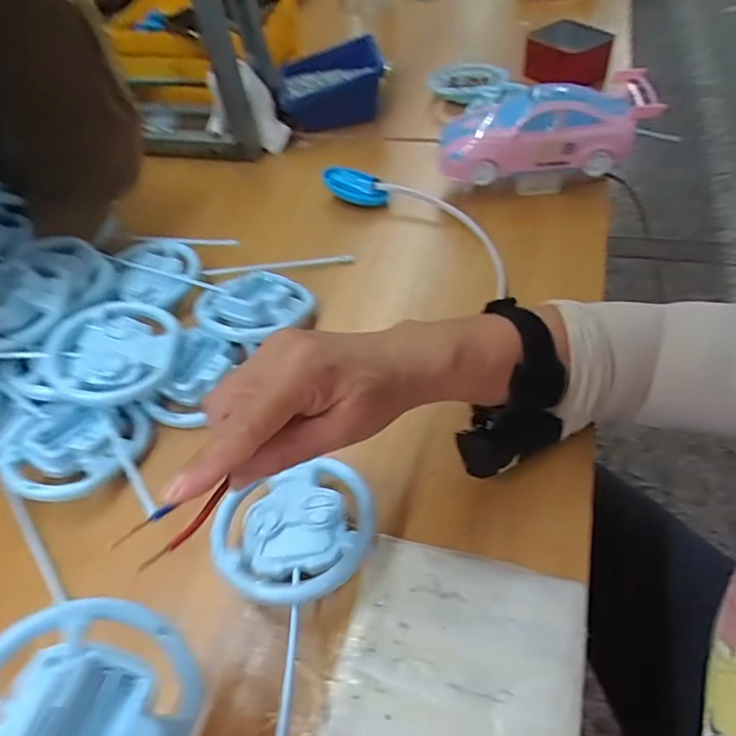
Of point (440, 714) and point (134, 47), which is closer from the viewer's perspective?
point (440, 714)

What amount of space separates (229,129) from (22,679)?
2.012 feet

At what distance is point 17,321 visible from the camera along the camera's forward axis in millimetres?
450

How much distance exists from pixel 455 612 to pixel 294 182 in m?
0.549

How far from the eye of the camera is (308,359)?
0.243 meters

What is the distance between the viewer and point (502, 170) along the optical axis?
54.0cm

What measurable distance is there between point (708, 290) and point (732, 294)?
0.187ft

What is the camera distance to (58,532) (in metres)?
0.396

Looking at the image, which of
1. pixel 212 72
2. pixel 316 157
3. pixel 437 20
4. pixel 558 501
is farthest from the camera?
pixel 437 20

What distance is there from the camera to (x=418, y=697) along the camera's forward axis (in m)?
0.301

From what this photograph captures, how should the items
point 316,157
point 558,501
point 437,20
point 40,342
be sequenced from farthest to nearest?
point 437,20 > point 316,157 > point 40,342 > point 558,501

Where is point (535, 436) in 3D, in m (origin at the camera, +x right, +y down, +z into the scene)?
(0.112, 0.046, 0.357)

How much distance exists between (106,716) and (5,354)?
0.322 metres

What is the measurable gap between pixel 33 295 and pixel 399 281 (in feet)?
1.085

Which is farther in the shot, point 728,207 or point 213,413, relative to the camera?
point 728,207

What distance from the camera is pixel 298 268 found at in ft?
1.756

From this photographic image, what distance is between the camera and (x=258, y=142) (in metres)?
0.674

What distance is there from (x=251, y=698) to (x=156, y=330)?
0.965ft

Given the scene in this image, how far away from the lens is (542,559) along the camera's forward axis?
359 mm

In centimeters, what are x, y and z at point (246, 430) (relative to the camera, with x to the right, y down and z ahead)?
(-5.3, 2.7, 23.2)

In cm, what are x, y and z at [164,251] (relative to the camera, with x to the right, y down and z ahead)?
(-21.0, -12.0, 55.1)

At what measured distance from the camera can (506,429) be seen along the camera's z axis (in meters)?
0.345

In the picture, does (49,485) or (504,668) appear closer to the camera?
(504,668)
